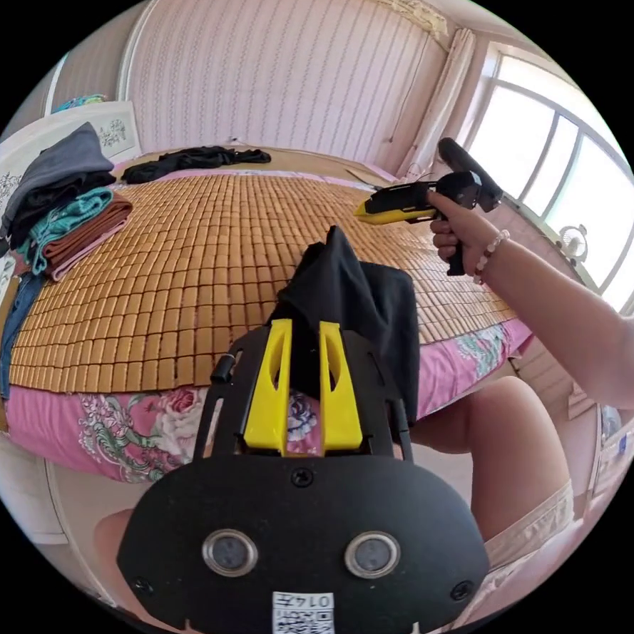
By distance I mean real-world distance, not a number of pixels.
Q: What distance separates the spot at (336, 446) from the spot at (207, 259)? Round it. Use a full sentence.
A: The Euclidean distance from the spot at (336, 446) to the spot at (207, 259) measures 41 cm.
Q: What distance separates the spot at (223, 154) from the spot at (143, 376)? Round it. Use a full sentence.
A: The Euclidean distance from the spot at (223, 154) to the spot at (143, 376) measures 124 cm.
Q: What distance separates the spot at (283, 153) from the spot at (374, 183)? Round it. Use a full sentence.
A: The Euclidean distance from the spot at (283, 153) to the spot at (374, 183) measures 80 cm.
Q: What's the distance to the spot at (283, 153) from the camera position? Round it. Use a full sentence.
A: The spot at (283, 153) has a depth from the camera of 131 cm.
